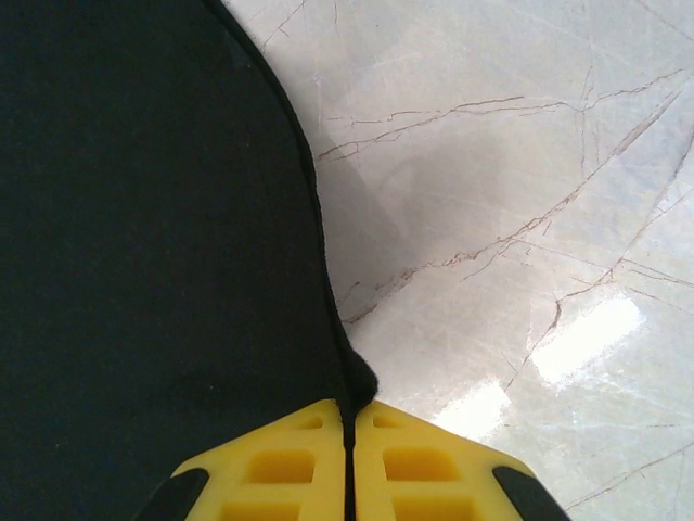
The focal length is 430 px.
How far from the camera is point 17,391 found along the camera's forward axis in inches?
7.17

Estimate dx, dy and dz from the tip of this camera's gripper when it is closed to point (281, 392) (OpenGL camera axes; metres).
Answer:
(-0.023, -0.012, -0.060)

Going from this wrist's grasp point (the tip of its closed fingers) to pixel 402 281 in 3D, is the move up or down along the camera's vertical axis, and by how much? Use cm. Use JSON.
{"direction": "up", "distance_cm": 2.9}

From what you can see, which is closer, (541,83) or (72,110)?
(541,83)

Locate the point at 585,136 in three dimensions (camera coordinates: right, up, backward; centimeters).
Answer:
(6.9, 3.6, -12.0)

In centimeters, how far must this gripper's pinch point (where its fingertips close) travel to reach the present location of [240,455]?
3.1

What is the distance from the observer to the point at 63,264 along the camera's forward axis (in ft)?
0.543

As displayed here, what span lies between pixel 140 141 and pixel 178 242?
38 mm

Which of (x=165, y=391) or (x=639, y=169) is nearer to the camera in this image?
(x=639, y=169)

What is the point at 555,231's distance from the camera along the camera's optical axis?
0.126 metres

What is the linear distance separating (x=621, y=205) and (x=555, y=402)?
0.064 metres

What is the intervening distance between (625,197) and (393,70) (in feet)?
0.252

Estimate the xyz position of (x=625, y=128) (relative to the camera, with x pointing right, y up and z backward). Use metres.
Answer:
(0.079, 0.037, -0.117)

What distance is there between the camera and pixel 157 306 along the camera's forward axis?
159 mm

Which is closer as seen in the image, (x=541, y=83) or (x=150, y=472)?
(x=541, y=83)

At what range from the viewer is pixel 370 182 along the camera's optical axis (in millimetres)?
137

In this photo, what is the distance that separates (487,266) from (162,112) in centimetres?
12.0

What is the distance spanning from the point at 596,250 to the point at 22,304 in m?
0.213

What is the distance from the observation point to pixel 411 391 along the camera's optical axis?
0.482 feet

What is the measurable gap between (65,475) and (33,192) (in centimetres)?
12.2

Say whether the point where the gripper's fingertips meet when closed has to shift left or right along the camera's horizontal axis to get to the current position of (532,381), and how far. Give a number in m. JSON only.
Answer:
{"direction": "right", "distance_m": 0.060}

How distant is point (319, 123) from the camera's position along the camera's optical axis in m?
0.137

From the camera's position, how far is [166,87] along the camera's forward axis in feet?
0.472

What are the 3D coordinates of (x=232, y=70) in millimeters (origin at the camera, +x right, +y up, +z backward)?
(-36, 63, -138)

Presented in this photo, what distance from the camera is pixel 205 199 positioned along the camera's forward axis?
5.80 inches
